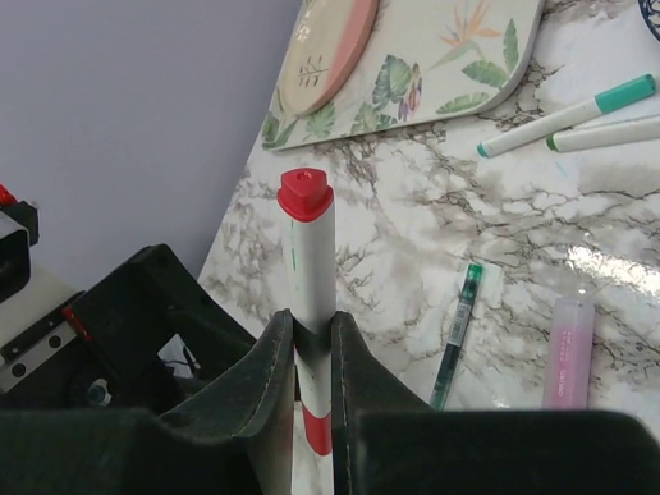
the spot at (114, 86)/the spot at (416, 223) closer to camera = spot at (416, 223)
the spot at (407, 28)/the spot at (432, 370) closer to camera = spot at (432, 370)
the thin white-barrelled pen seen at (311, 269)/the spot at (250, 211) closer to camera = thin white-barrelled pen seen at (311, 269)
